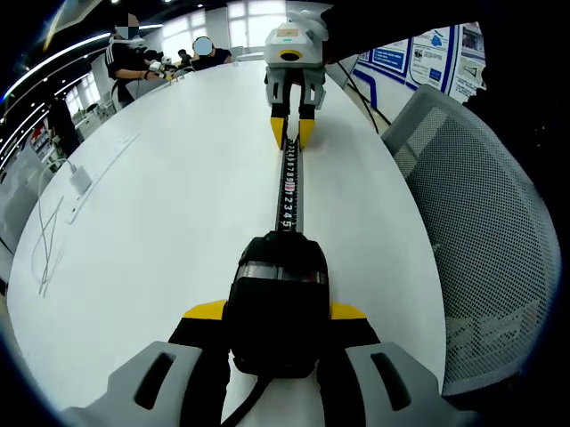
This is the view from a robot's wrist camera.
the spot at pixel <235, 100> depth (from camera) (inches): 17
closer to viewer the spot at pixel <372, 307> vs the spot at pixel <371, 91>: spot at pixel <372, 307>
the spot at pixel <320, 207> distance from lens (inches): 8
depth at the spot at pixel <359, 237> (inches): 7
